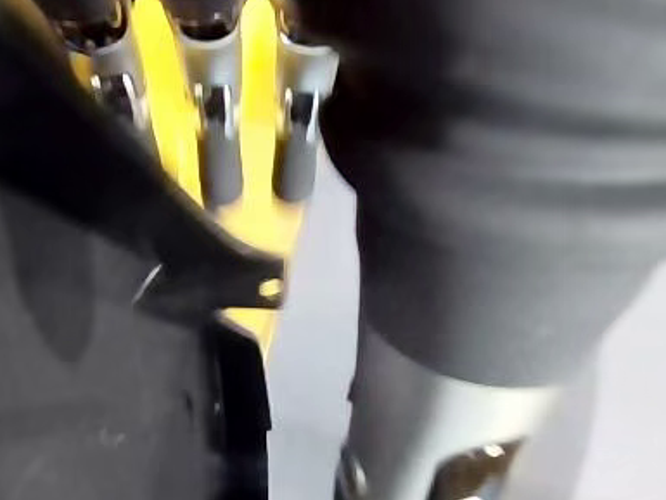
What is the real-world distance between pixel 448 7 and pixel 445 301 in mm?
35

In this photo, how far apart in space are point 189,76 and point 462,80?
0.094 m

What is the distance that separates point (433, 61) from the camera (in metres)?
0.050

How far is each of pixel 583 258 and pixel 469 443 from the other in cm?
4.2

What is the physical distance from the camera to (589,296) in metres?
0.065

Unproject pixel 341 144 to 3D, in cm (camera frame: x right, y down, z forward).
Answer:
(0.1, -1.3, 6.5)

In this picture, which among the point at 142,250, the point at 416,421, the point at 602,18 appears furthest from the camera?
the point at 142,250

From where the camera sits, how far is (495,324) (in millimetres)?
68

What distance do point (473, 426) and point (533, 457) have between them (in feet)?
1.756

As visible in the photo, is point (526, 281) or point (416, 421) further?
point (416, 421)

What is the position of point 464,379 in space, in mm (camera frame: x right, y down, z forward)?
(19, 19, 75)

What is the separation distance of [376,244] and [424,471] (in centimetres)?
7.7

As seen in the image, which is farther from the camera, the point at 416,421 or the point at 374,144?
the point at 416,421

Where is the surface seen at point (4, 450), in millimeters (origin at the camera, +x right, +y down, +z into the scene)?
(-64, 39, 94)

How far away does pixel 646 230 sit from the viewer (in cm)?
5.8

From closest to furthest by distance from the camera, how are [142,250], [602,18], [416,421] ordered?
[602,18] < [416,421] < [142,250]

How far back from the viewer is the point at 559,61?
0.154 ft

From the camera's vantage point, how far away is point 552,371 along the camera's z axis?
7.5 centimetres

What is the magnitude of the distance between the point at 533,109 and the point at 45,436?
0.133 meters

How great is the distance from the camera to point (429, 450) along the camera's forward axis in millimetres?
104

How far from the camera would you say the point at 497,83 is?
0.162ft

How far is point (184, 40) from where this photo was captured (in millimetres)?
116

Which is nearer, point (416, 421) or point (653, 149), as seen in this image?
point (653, 149)
